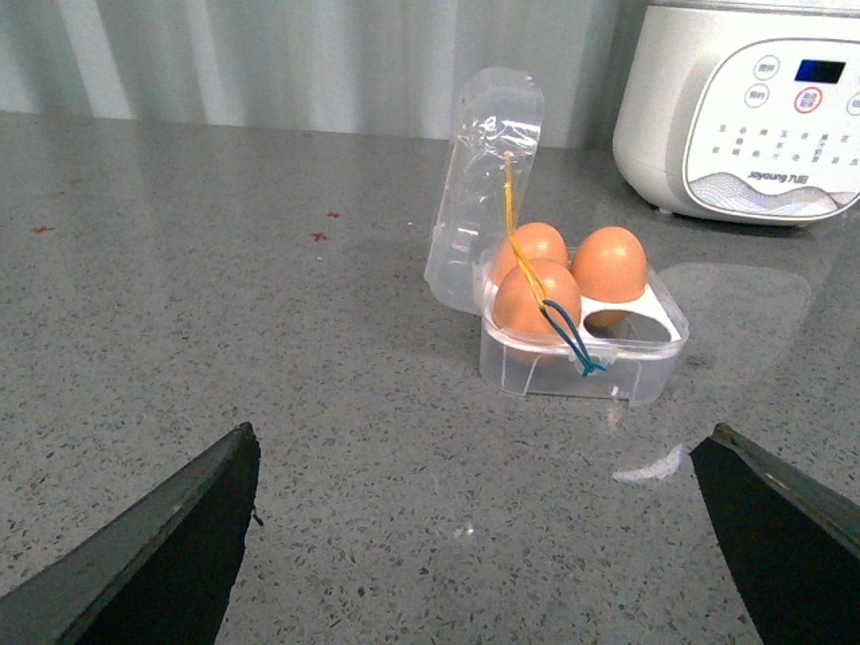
the egg at (539,241) side-to-side offset from the jaws - Right 0.050 m
lateral correction for the box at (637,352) - Right
camera range to the box - 0.252 m
the egg at (539,241) offset from the fingertips along pointing direction - 0.193 m
